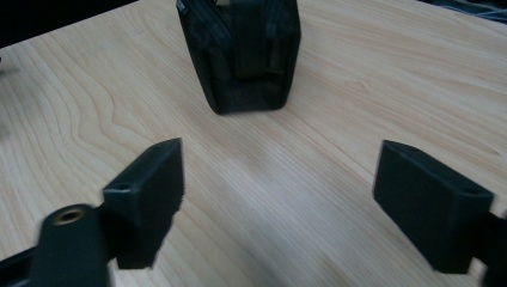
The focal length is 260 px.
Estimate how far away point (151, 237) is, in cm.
7.1
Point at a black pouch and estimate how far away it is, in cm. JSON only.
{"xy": [242, 32], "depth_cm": 14.9}
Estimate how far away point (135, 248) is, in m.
0.067
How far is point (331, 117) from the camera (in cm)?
19.4
